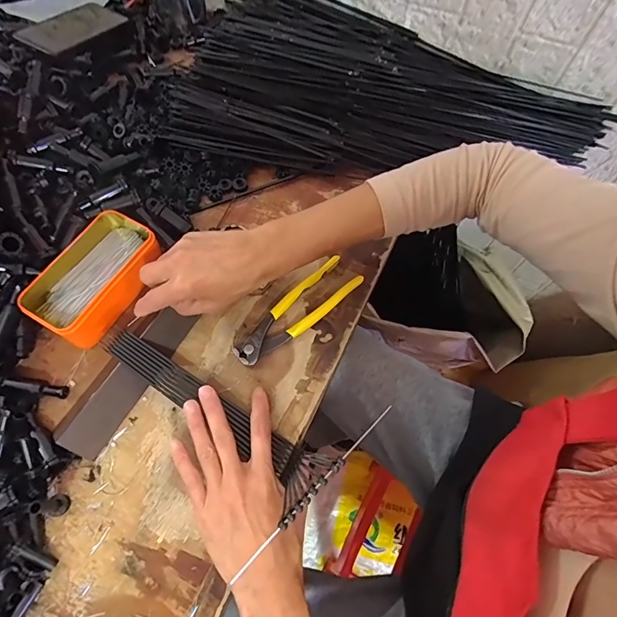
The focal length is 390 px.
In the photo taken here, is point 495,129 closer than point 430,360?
Yes

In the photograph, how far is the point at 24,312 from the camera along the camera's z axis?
0.382 m

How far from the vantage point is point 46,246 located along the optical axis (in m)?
0.403

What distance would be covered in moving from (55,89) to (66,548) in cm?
52.9

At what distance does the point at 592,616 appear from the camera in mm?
222

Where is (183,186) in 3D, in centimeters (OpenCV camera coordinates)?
(-15.7, -15.4, 48.5)

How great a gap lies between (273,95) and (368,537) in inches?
38.65

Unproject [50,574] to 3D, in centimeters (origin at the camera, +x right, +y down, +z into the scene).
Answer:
(-22.1, 22.8, 32.4)

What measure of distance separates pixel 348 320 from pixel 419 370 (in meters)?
0.134

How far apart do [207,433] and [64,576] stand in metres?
0.165

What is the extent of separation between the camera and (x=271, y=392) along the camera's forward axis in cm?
40.3

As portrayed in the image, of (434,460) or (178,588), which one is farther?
(434,460)

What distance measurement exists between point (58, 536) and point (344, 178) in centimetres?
49.5

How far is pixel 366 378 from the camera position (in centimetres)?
46.5

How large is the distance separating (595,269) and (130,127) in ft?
1.769

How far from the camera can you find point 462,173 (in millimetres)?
361

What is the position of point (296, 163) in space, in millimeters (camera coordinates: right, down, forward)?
(-17, -190, 512)

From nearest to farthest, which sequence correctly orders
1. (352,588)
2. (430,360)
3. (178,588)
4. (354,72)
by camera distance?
1. (178,588)
2. (352,588)
3. (354,72)
4. (430,360)

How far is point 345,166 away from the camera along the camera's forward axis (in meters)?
0.510

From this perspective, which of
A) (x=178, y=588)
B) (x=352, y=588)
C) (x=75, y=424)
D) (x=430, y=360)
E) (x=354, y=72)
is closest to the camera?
(x=178, y=588)

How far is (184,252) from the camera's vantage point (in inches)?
13.56

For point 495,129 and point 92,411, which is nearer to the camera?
point 92,411

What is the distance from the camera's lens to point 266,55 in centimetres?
50.9
